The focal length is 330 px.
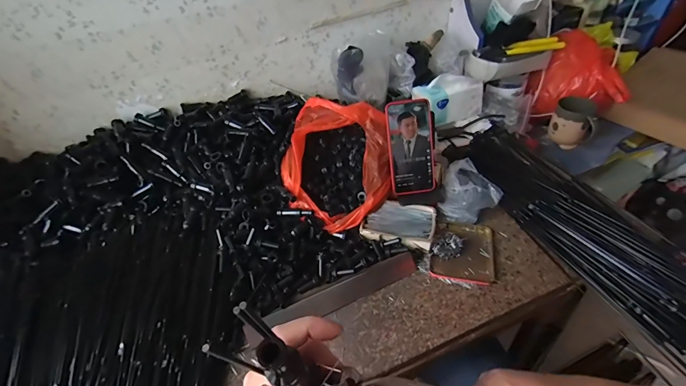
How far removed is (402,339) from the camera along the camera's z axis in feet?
1.582

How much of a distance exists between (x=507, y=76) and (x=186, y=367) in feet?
2.938

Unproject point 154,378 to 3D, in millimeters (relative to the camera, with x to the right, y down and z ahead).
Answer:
(-248, 244, 436)

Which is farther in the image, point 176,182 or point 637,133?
point 637,133

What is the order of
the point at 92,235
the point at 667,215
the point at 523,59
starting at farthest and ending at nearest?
the point at 667,215 > the point at 523,59 > the point at 92,235

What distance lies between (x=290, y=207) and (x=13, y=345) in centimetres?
42.7

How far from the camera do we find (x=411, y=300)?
20.72 inches

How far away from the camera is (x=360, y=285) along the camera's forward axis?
54.3cm

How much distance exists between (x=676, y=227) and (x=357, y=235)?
1149 mm

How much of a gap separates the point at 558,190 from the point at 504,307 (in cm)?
26.1

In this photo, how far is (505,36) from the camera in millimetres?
870

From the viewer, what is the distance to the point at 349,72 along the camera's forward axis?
2.481ft

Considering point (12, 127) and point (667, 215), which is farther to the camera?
point (667, 215)

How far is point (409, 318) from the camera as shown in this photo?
1.656ft

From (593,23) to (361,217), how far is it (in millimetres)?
1005

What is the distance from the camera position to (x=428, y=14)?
0.880 meters

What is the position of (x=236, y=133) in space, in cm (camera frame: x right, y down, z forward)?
(-22.7, -12.6, 70.9)

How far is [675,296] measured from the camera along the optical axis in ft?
1.477

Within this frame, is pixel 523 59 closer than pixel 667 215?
Yes

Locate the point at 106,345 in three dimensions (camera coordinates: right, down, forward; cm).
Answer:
(-32.7, 21.1, 45.9)

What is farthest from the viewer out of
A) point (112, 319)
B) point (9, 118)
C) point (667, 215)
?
point (667, 215)

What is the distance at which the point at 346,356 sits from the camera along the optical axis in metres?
0.471

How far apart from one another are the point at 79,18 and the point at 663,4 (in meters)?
1.547
